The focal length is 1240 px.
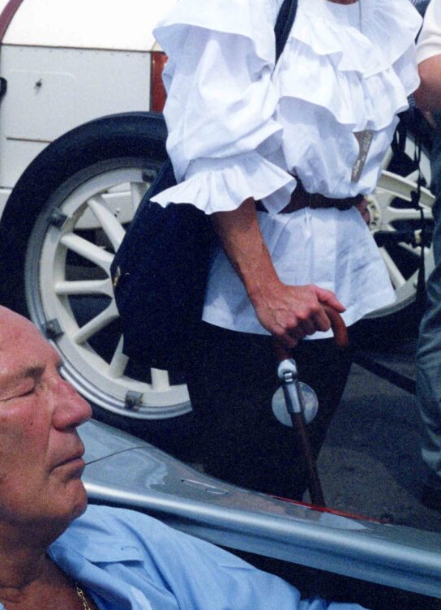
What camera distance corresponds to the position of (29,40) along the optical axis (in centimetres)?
413

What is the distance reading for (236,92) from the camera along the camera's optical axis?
2.02 m

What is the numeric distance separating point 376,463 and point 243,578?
227cm

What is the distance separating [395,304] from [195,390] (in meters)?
2.51

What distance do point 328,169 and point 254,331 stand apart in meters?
0.31

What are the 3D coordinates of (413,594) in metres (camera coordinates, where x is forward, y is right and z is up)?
(1.81, 0.28, -0.42)

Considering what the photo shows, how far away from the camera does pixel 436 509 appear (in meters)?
3.71

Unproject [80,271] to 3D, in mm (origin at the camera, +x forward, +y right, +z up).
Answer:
(4263, -481, 116)

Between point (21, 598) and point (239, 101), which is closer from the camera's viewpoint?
point (21, 598)

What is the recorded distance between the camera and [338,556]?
1.83 m

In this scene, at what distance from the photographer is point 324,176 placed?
214 centimetres

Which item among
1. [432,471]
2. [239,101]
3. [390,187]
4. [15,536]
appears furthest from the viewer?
[390,187]

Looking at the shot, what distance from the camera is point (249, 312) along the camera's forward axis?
7.22ft

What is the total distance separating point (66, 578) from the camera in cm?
179

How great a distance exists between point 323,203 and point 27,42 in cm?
221

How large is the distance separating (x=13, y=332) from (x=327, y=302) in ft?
1.99

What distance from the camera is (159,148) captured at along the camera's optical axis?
3.74m

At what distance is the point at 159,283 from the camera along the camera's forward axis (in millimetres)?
2183

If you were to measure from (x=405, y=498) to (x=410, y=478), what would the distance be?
179mm

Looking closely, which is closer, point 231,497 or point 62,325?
point 231,497

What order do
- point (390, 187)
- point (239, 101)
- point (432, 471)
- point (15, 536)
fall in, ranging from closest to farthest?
point (15, 536)
point (239, 101)
point (432, 471)
point (390, 187)

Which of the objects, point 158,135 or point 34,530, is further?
point 158,135

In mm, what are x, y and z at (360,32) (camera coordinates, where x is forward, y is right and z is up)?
(2246, 254, 493)
